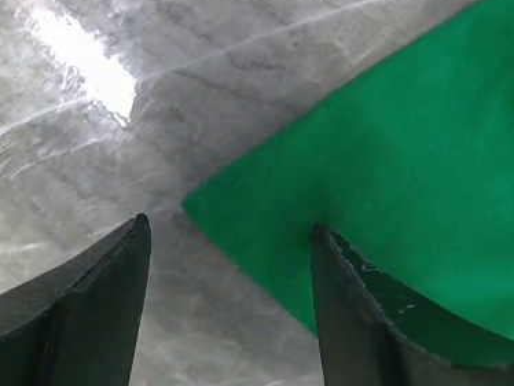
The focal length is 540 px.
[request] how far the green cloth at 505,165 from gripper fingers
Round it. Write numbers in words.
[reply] Eight centimetres.
